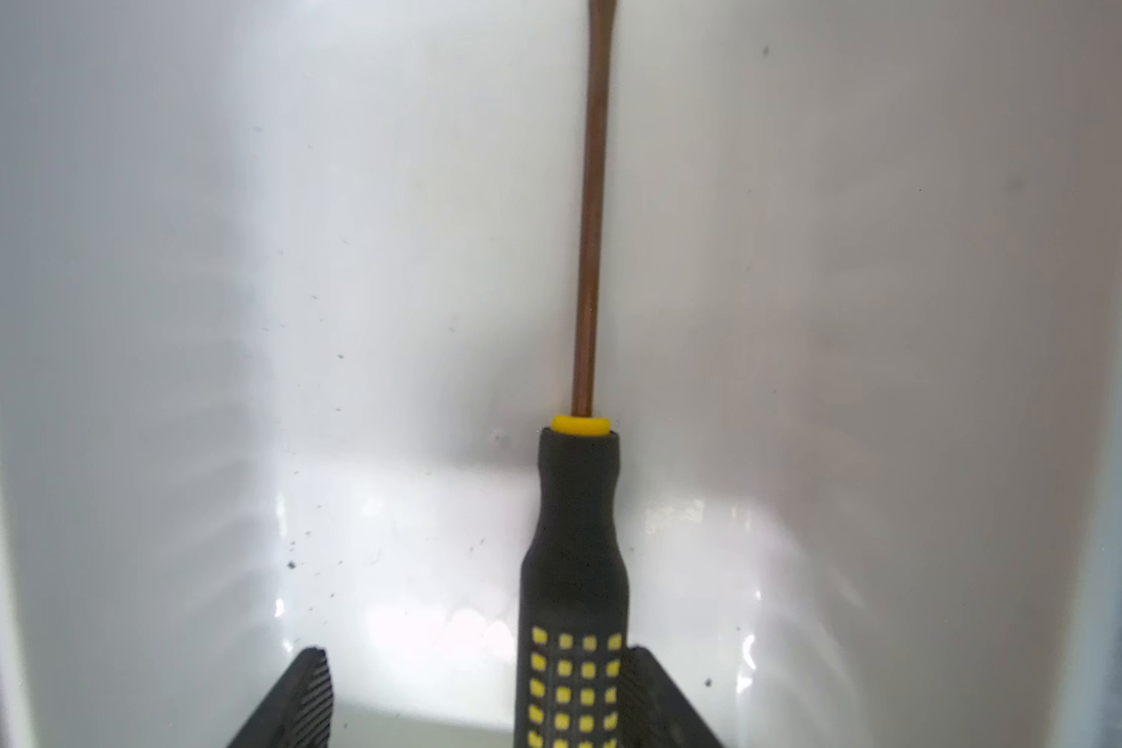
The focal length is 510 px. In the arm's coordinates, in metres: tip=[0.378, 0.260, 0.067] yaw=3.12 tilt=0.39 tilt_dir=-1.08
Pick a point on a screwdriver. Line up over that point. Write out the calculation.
Screwdriver: pixel (573, 570)
Spot straight below the gripper: (517, 561)
Error right in the picture ≈ 0.016 m
Error up in the picture ≈ 0.010 m
Picture right, in the arm's axes = (cos(yaw), sin(yaw)) = (cos(3.12), sin(3.12)) = (-1.000, 0.022)
Picture up, in the arm's axes = (-sin(yaw), cos(yaw)) = (-0.022, -1.000)
Move = error right * picture right + error up * picture up = 0.016 * (-1.000, 0.022) + 0.010 * (-0.022, -1.000) = (-0.016, -0.010) m
New position = tip + move = (0.378, 0.260) + (-0.016, -0.010) = (0.362, 0.250) m
Length of the move = sqrt((-0.016)^2 + (-0.010)^2) = 0.019 m
Lined up before moving (within 0.02 m)? 0.019 < 0.02, so yes
